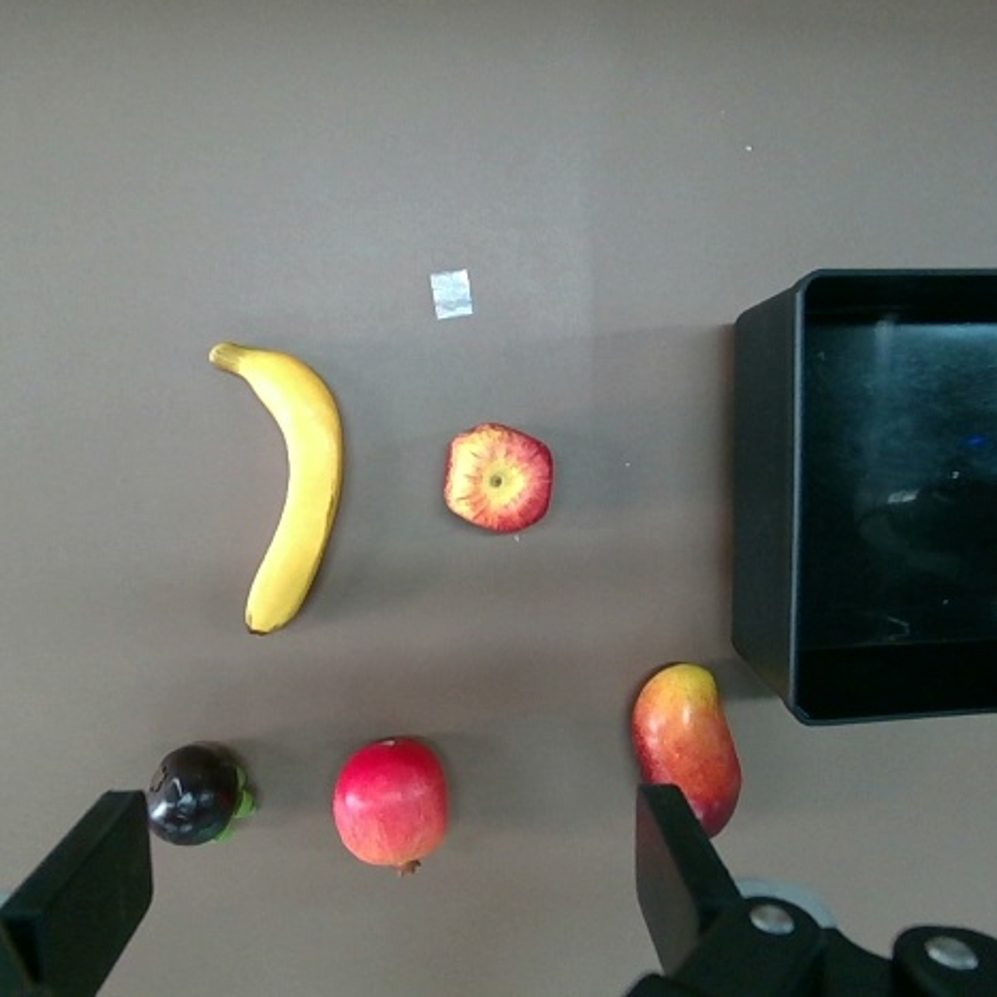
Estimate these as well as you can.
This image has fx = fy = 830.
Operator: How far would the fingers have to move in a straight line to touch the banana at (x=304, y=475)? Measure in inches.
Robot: 14.7 inches.
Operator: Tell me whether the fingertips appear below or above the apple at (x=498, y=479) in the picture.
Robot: Below.
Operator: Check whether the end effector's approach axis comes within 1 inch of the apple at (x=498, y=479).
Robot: No.
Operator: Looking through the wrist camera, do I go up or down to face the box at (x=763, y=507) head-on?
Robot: Up.
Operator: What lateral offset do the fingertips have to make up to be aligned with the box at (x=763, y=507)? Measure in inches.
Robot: 7.7 inches right.
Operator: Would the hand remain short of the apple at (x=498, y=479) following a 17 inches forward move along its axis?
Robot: No.
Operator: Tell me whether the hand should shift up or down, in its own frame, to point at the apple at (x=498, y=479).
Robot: Up.
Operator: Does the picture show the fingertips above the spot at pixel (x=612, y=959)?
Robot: Yes.
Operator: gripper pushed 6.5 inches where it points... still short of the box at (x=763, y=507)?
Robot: Yes.
